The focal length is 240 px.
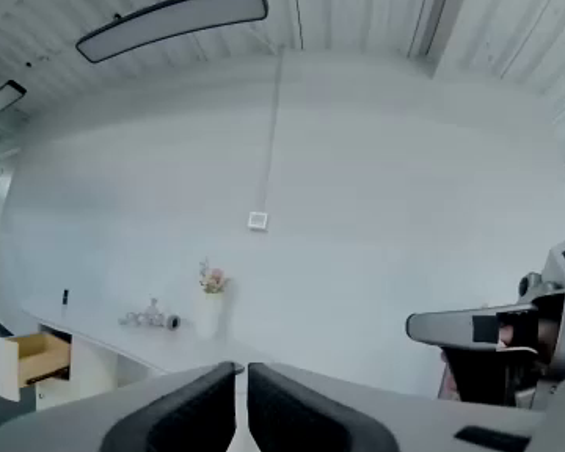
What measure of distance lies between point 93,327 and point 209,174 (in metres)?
0.976

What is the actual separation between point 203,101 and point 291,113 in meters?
0.614

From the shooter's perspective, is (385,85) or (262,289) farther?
(385,85)

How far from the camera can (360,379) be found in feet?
3.154

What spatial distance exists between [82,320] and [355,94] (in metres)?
1.811

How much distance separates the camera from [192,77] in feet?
5.087

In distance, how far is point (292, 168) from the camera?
1263 millimetres

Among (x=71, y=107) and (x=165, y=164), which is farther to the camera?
(x=71, y=107)

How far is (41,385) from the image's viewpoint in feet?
1.652

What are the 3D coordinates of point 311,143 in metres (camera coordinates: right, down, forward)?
(0.165, -0.448, 1.291)

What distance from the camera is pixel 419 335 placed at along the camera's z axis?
18.6 centimetres

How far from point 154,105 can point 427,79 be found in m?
1.880

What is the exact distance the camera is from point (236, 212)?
1.229 metres

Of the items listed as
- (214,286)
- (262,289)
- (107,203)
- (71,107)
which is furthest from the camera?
(71,107)

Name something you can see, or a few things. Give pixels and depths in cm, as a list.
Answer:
- drawer [35, 358]: 47.9 cm

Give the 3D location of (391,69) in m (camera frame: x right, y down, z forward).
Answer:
(0.733, -1.007, 1.395)

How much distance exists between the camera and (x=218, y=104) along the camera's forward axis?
1.438m

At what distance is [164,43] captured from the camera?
1.387 metres
